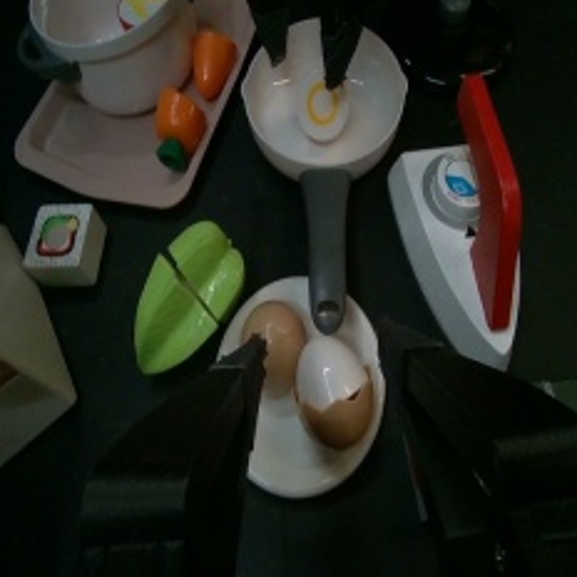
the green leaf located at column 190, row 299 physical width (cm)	5.0
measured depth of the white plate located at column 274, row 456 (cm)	21.7
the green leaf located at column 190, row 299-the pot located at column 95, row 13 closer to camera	green leaf
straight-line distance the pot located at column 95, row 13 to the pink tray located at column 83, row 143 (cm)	9.0
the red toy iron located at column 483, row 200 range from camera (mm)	219
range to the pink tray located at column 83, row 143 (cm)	32.2
